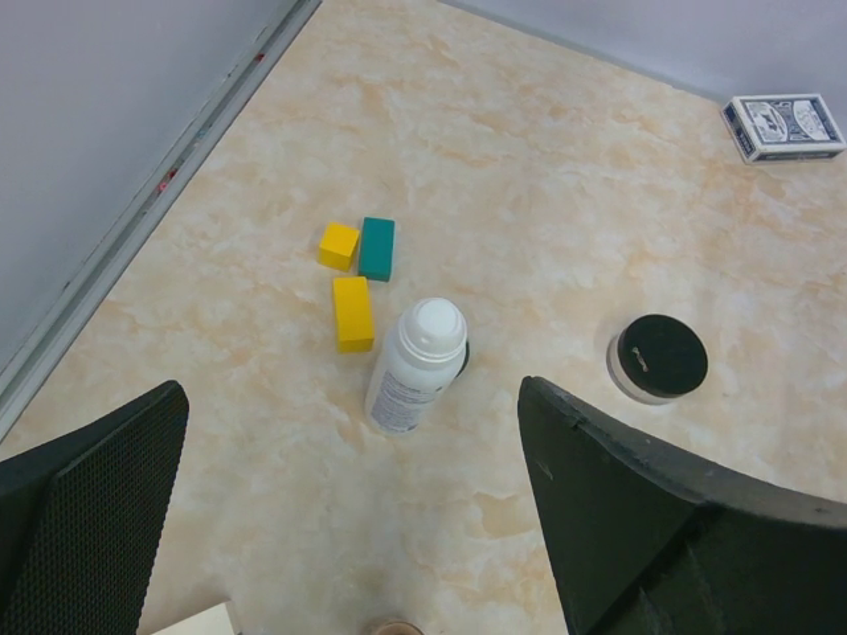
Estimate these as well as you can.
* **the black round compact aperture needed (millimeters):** 67
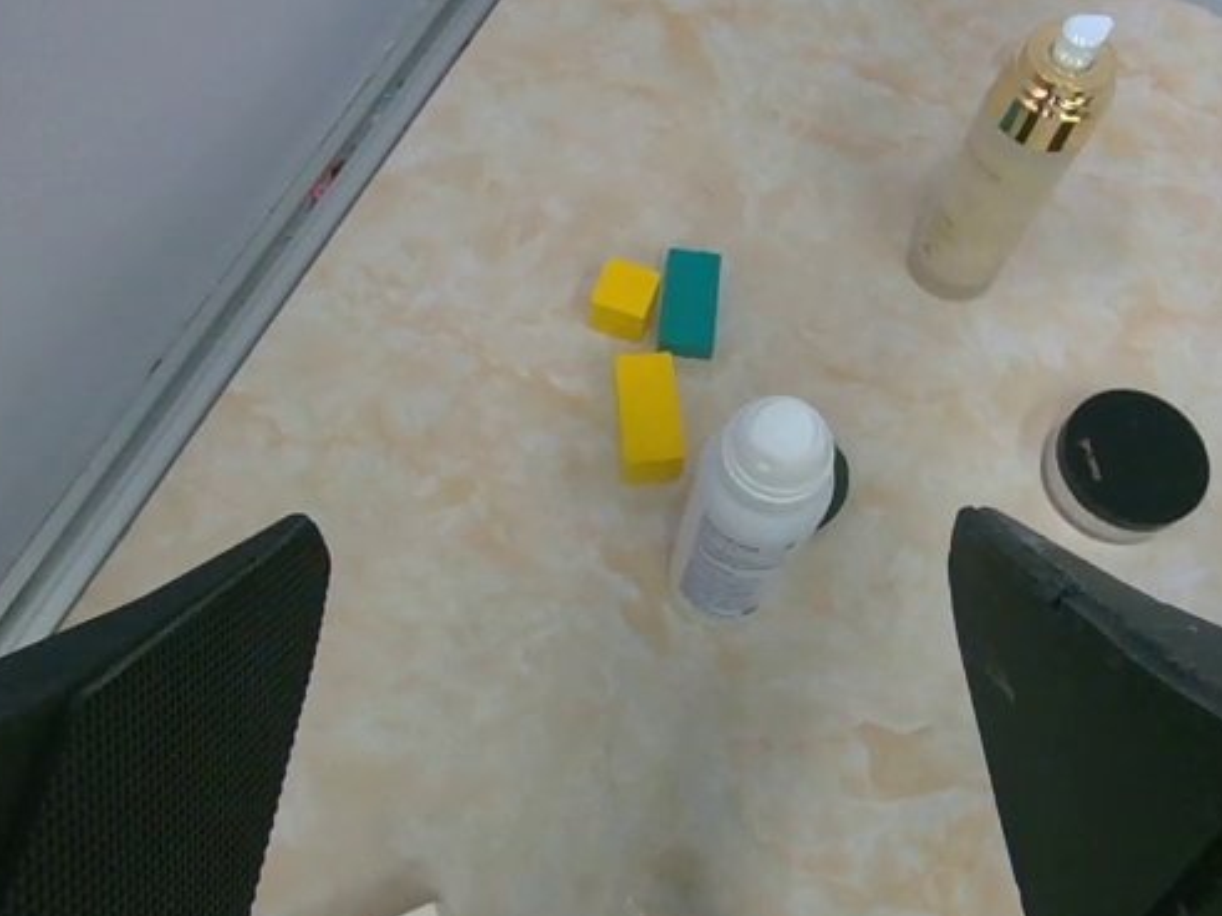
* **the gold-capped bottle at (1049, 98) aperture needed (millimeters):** 42
